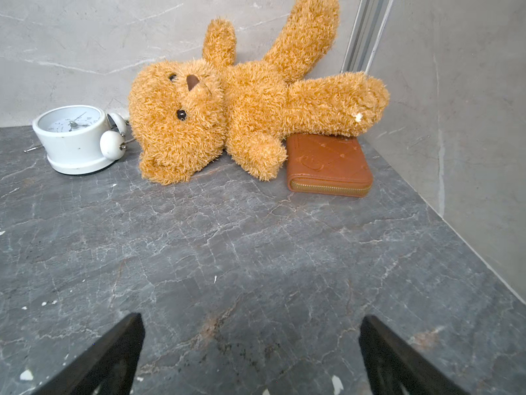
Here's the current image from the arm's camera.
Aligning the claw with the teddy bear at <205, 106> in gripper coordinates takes 5.6 cm to the left and 6.3 cm up.
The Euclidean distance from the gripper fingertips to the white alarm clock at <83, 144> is 28.0 cm.
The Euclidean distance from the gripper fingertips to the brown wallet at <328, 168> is 21.6 cm.
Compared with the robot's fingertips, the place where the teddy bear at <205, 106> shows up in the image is higher.
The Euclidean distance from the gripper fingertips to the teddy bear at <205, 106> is 21.3 cm.
